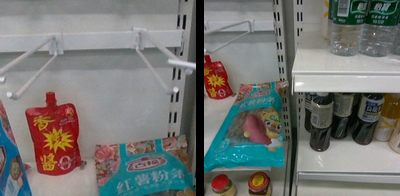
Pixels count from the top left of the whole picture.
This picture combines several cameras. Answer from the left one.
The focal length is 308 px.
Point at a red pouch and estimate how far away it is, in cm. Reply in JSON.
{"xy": [54, 141], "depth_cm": 60.7}
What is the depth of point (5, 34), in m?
0.539
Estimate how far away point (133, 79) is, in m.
0.611
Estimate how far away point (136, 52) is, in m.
0.581
